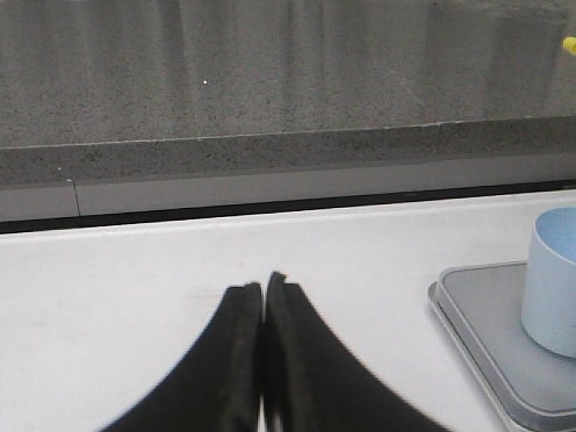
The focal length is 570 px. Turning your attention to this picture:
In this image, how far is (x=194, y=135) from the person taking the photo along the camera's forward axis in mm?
550

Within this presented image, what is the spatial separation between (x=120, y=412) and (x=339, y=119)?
1.152 ft

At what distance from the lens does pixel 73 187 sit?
0.555 metres

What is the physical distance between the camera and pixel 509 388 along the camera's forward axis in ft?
1.257

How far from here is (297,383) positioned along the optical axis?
82 mm

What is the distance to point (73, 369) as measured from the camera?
425mm

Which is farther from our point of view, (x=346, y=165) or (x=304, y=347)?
(x=346, y=165)

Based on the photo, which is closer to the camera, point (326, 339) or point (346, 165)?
point (326, 339)

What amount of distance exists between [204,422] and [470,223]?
22.62 inches

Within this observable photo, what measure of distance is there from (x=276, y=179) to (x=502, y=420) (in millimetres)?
308

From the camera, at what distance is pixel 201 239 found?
1.862 ft

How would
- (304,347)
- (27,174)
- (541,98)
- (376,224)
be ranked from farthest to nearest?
1. (541,98)
2. (376,224)
3. (27,174)
4. (304,347)

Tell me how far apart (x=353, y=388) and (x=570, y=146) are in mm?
636

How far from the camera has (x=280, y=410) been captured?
92 millimetres

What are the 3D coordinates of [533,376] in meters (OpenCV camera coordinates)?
(0.161, 0.105, 0.390)

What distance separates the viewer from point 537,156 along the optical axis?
0.647m

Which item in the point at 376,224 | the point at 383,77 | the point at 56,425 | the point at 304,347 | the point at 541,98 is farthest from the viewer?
the point at 383,77

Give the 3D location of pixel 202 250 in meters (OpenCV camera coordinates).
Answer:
(-0.083, 0.033, 0.553)

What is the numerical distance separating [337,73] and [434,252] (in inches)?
10.77

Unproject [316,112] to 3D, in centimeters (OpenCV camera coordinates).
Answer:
(3.0, -11.1, 60.6)

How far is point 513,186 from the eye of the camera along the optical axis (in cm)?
66.6

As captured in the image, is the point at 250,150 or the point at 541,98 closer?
the point at 250,150

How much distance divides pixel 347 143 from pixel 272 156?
7.8 cm
